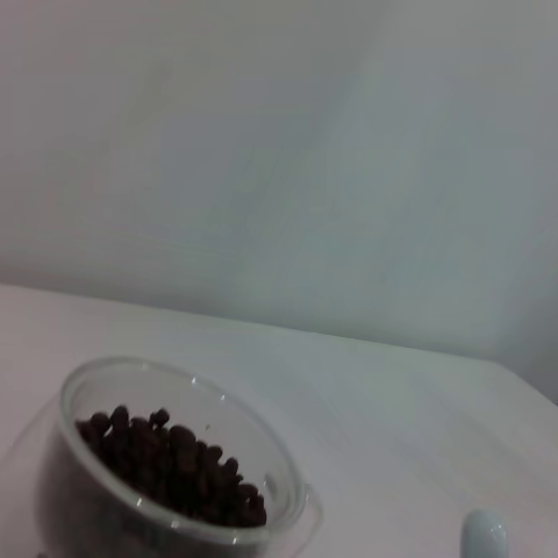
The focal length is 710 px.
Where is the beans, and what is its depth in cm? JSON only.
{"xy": [172, 464], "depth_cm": 24.2}
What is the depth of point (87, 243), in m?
0.460
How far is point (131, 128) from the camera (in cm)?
43.1
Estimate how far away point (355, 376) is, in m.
0.614
